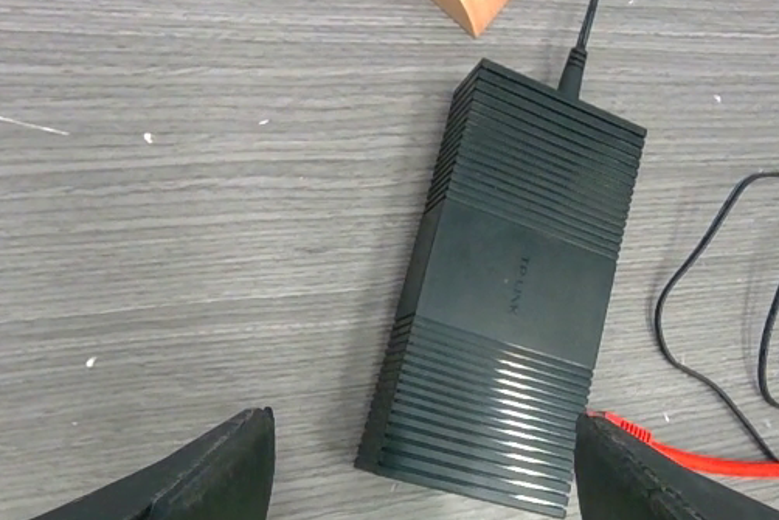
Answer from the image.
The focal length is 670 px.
Prompt: What's the real length of the black ribbed box near (486,370), longest dimension? Answer in centimetres. Number only.
Response: 13.6

Prompt: How much is the width of the black ribbed box near (486,370)? Answer in centimetres. Number only.
Response: 6.7

Prompt: Distance of the black ribbed box near (486,370) from the lens? Answer in centimetres. Number only.
Response: 21.3

